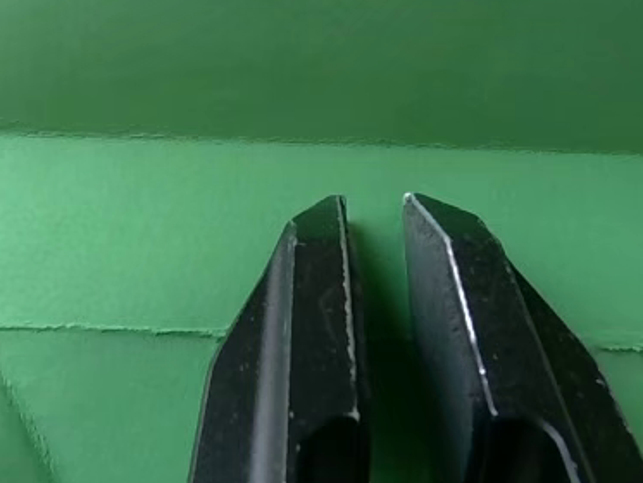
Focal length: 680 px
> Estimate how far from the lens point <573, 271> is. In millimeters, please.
101 millimeters
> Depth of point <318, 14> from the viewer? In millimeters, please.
106 millimeters
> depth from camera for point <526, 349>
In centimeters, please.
6.6 centimeters
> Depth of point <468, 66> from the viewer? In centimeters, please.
10.8 centimeters
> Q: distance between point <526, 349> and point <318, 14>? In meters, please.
0.064 meters
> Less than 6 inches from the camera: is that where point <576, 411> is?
yes
